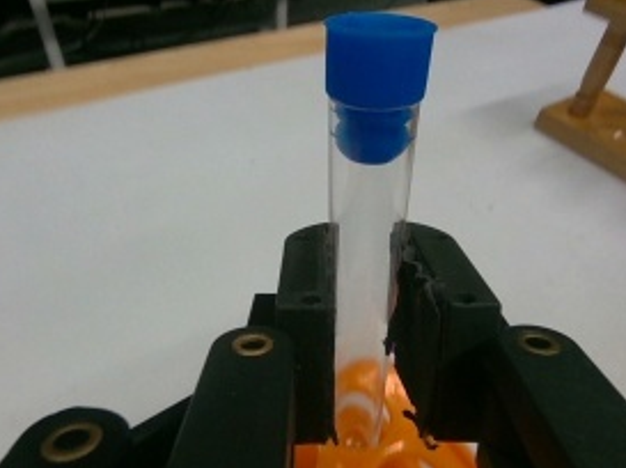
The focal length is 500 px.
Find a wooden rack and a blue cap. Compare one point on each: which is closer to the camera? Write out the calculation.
Wooden rack: at (611, 129), depth ≈ 31.3 cm
Blue cap: at (377, 42), depth ≈ 5.9 cm
Comparison: 5.9 < 31.3
Closer to the camera: blue cap
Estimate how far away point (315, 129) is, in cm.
31.9
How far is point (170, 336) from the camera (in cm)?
20.3
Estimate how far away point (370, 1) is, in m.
2.270
